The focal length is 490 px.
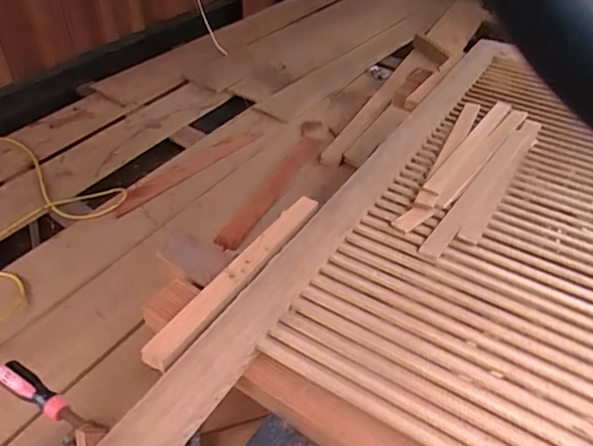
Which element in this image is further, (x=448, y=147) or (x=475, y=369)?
(x=448, y=147)

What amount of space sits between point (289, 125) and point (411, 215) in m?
1.026

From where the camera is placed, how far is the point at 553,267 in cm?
71.6

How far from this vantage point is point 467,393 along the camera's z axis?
0.564m

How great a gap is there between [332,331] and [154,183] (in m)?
0.983

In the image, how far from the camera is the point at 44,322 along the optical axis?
111.8cm

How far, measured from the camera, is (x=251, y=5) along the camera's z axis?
228.9 centimetres

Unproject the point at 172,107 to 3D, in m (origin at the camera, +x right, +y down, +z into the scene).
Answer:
(-0.444, -0.412, 1.769)

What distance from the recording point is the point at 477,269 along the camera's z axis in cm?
70.7

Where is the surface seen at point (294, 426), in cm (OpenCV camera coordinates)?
(-0.3, 24.4, 59.4)

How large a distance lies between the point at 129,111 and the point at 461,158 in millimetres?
1271

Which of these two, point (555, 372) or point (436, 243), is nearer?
point (555, 372)

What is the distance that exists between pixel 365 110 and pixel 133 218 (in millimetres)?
863

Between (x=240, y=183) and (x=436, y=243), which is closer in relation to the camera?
(x=436, y=243)

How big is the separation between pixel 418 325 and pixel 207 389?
0.898 ft

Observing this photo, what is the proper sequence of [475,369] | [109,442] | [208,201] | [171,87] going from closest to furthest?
[109,442] → [475,369] → [208,201] → [171,87]

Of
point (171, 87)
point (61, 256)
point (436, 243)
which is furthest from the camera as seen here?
point (171, 87)

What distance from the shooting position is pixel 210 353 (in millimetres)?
581

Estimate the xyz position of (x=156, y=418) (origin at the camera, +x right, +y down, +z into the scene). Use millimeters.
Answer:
(-146, 204, 517)

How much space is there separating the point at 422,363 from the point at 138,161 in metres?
1.268

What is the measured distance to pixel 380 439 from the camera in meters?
0.543

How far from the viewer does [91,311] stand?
116.3 cm

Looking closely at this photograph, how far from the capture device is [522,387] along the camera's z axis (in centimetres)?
57.1
